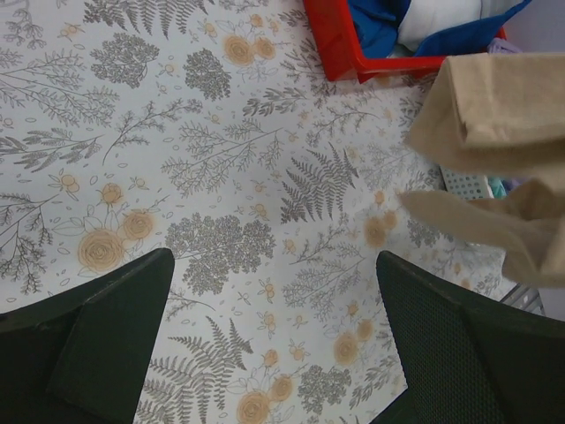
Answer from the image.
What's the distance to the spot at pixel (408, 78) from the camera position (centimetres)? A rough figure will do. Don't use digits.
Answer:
Sixty-one centimetres.
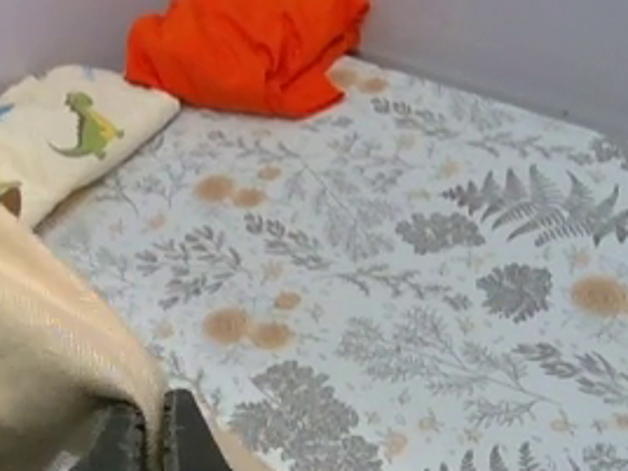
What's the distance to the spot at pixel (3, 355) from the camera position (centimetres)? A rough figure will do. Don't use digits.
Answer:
Fourteen centimetres.
